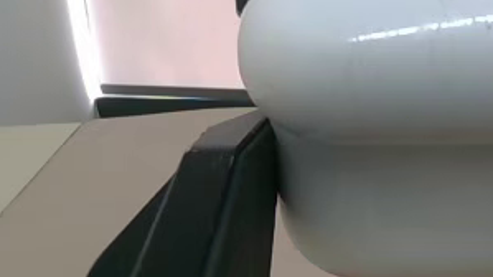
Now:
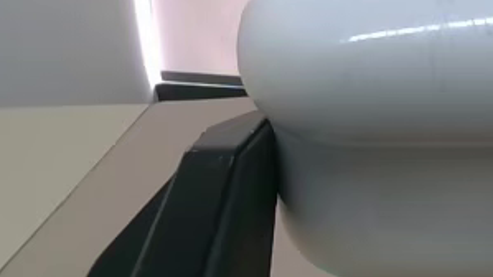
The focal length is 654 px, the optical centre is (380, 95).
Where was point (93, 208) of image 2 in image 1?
[19, 229]
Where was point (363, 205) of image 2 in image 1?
moved
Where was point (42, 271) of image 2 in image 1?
out of view
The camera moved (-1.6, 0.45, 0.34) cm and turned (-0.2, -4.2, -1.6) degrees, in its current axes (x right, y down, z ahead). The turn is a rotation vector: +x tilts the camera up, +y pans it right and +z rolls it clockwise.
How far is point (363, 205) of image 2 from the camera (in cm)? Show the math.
Match in image 1: it moved, so can't triangulate
Depth ≈ 9.4 cm
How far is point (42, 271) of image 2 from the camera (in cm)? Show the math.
Match in image 1: out of view, so can't triangulate
Depth ≈ 43.4 cm
